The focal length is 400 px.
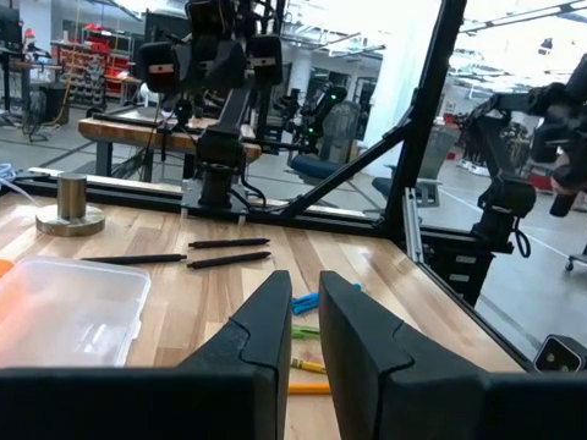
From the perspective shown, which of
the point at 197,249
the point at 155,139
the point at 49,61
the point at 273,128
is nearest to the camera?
the point at 197,249

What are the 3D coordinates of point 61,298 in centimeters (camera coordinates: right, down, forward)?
(-24.5, 8.4, 40.4)

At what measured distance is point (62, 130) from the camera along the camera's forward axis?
5035 mm

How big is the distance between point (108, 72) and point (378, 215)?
4865 mm

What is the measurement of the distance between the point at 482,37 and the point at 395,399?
5.555 meters

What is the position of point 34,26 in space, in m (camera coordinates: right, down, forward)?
(-3.022, -2.266, 4.444)

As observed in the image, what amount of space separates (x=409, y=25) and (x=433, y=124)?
177.05 inches

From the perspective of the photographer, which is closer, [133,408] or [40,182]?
[133,408]

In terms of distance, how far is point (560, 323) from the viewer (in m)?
2.690

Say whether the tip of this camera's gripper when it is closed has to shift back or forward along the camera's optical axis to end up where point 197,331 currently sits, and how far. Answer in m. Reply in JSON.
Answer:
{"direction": "forward", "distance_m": 0.297}

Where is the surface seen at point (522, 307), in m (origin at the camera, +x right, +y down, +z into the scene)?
(1.589, 0.608, 2.811)

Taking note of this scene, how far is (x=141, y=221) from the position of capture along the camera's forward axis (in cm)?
66.5

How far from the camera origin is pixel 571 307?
2.963 metres

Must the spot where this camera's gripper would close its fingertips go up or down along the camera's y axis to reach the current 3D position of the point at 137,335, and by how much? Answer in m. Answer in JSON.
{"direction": "down", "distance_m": 0.094}

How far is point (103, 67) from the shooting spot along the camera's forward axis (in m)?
4.625

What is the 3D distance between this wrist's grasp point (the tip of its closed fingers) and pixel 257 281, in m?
0.440

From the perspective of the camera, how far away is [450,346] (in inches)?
18.67

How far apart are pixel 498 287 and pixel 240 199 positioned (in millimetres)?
2874

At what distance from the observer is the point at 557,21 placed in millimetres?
4459

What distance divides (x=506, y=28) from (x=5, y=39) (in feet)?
18.724

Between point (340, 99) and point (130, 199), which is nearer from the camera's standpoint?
point (130, 199)

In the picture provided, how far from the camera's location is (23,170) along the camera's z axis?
73.0cm

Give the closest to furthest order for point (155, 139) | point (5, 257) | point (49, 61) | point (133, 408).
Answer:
point (133, 408) → point (5, 257) → point (155, 139) → point (49, 61)

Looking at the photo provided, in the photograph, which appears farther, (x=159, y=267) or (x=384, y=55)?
(x=384, y=55)

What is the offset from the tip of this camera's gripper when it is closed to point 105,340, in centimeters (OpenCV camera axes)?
(-18.2, 9.4, 25.3)

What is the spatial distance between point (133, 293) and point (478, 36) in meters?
5.356

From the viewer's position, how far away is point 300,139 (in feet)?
6.676
